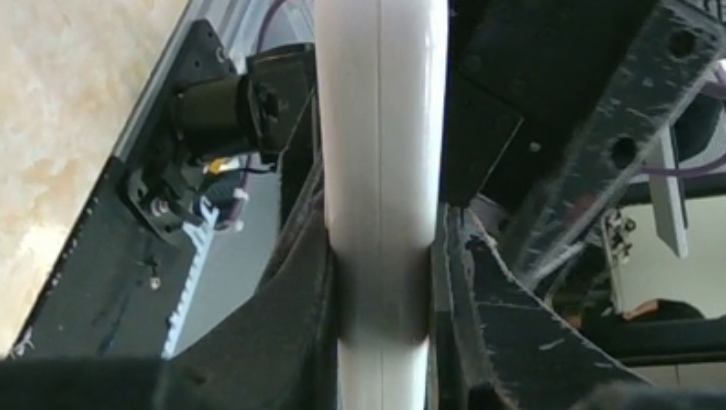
> Guess how far the surface at (160, 116) is from the lens. A rough figure will do.
Roughly 60cm.
> How far does the camera sit from the surface at (549, 2)? A rough figure will do.
Roughly 22cm.
> Measure the surface at (594, 200) to the surface at (127, 41), straight line. A rough figure will do.
Roughly 45cm.
> Need the camera-distance difference: the surface at (127, 41) minus the surface at (26, 264). A rough figure will do.
Roughly 11cm.
> I want the one farther from the camera, the surface at (109, 8) or the surface at (483, 341).
The surface at (109, 8).
